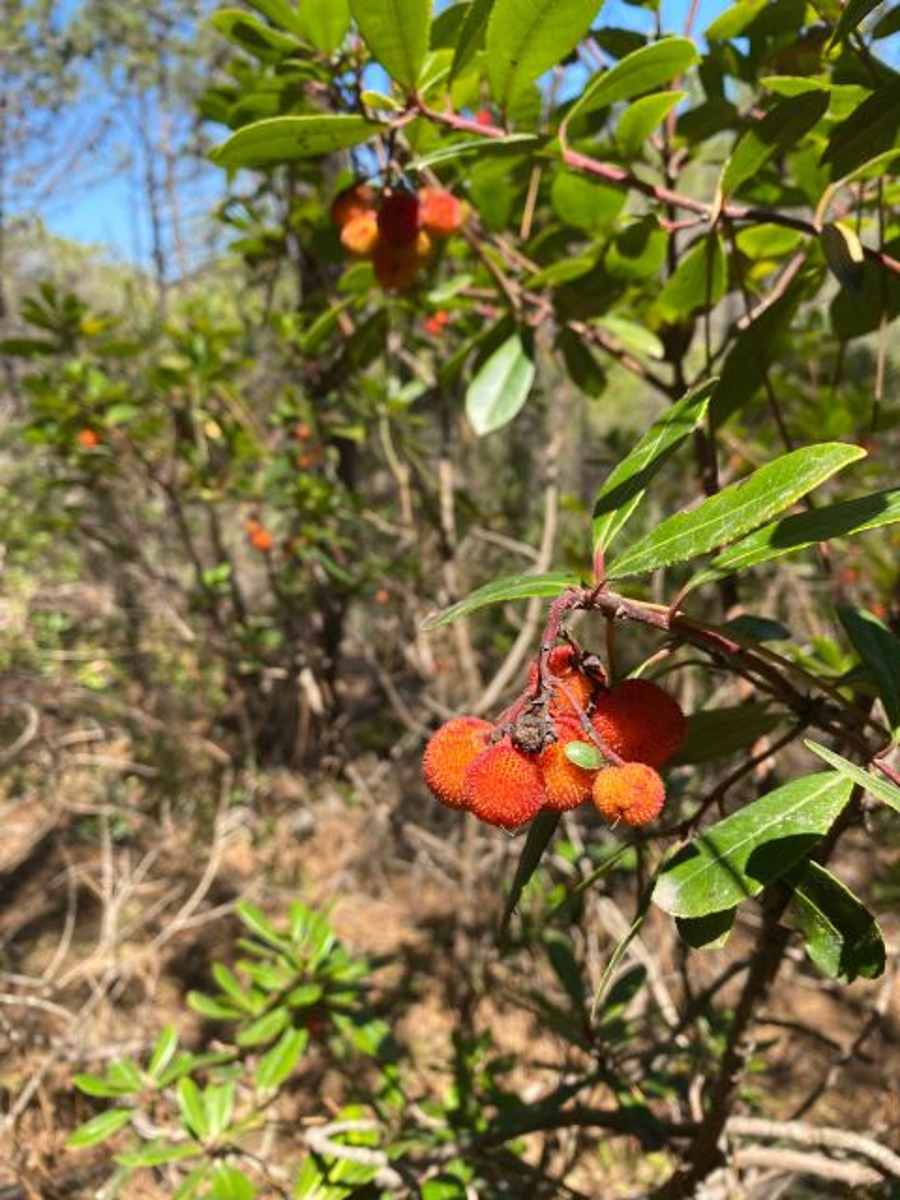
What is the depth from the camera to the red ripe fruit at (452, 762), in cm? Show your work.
Edge pixels: (473, 716), (447, 806)
Real span across the view ≈ 2.3 cm
Span in pixels = √((473 − 447)² + (806 − 716)²) = 94 px
Focal length ≈ 920 px
Depth = focal length × real span / span in pixels = 920 × 2.3 / 94 = 22.5 cm
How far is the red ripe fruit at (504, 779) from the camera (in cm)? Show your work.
Edge pixels: (505, 738), (506, 829)
Real span across the view ≈ 2.1 cm
Span in pixels = √((506 − 505)² + (829 − 738)²) = 91 px
Depth = focal length × real span / span in pixels = 920 × 2.1 / 91 = 21.2 cm
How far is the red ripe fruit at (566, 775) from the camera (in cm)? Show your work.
Edge pixels: (557, 719), (572, 809)
Real span across the view ≈ 2.1 cm
Span in pixels = √((572 − 557)² + (809 − 719)²) = 91 px
Depth = focal length × real span / span in pixels = 920 × 2.1 / 91 = 21.2 cm
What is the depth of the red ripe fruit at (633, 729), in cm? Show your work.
Edge pixels: (592, 722), (685, 722)
Real span across the view ≈ 2.2 cm
Span in pixels = 685 − 592 = 93 px
Depth = focal length × real span / span in pixels = 920 × 2.2 / 93 = 21.8 cm
